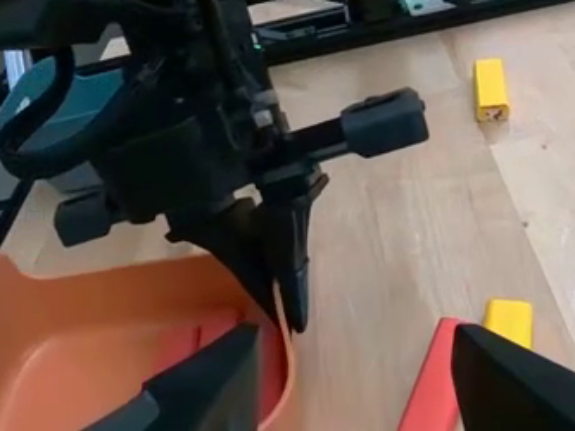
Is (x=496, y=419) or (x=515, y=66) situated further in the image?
(x=515, y=66)

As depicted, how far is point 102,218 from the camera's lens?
10.56 inches

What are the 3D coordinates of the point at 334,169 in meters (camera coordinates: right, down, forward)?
(0.039, -0.037, 0.457)

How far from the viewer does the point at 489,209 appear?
38.0cm

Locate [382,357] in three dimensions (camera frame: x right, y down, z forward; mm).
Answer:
(55, 82, 315)

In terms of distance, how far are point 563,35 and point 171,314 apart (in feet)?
1.45

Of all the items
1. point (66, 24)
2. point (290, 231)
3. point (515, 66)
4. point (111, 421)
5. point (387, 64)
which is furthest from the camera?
point (387, 64)

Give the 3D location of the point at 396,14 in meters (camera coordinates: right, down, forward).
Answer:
(0.115, -0.211, 0.594)

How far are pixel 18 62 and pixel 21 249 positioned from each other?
21.6cm

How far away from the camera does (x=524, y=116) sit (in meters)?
0.45

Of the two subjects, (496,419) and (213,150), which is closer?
(496,419)

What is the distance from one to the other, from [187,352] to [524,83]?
0.36 m

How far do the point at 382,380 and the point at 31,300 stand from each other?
22.9cm

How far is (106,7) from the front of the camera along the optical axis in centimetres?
19.3

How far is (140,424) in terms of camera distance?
0.205ft

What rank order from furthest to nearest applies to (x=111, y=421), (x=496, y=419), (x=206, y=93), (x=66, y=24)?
(x=206, y=93)
(x=66, y=24)
(x=496, y=419)
(x=111, y=421)

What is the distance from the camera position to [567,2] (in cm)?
56.8

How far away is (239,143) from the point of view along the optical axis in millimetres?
203

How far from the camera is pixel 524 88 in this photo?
47.6 centimetres

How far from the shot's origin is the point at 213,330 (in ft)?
1.15

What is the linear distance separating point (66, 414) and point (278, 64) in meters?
0.42

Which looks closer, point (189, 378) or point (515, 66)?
point (189, 378)

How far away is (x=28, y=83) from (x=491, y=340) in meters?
0.56
